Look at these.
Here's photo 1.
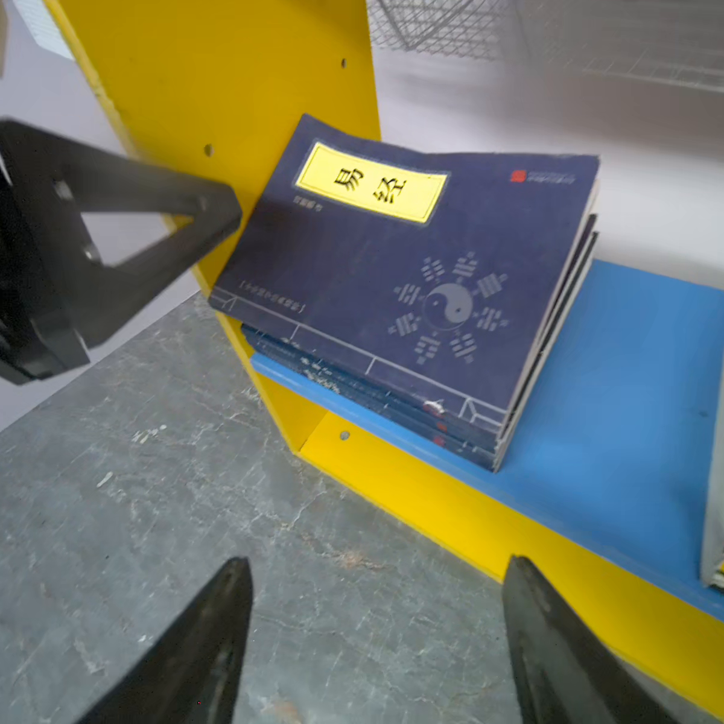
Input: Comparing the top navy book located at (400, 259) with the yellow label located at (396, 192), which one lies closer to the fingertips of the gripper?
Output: the top navy book
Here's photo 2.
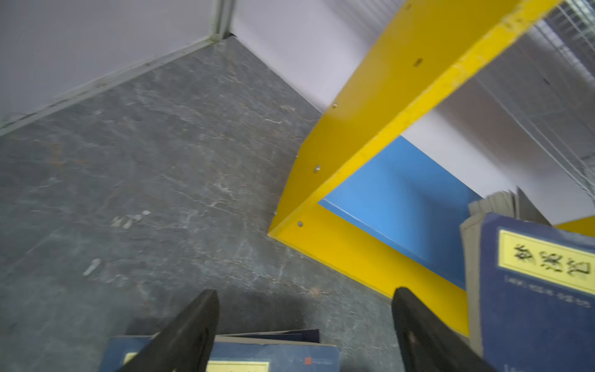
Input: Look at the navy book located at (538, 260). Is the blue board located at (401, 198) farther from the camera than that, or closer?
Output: farther
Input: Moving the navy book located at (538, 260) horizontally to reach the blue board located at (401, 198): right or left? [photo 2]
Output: left
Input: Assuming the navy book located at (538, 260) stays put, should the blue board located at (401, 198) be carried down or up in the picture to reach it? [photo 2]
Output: down
